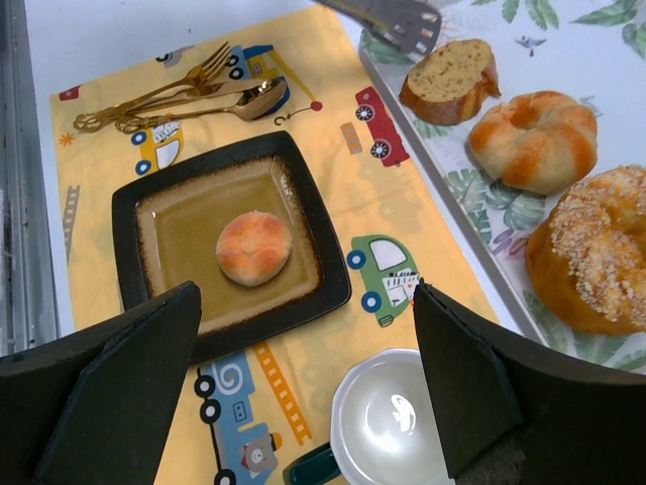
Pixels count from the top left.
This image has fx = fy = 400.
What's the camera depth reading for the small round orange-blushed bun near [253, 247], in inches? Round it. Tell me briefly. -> It's roughly 13 inches from the lens.
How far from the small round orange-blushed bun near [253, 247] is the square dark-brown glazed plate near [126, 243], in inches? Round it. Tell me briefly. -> Roughly 5 inches in a straight line.
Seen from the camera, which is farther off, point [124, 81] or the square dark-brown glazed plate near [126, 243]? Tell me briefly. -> Point [124, 81] lies farther out.
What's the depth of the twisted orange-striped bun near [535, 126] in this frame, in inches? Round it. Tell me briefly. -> Its depth is about 14 inches.
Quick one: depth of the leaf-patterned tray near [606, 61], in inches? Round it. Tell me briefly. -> 17 inches or so.
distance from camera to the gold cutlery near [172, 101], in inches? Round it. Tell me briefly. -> I'd estimate 18 inches.
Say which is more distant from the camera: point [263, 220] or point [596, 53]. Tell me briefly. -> The farther one is point [596, 53].
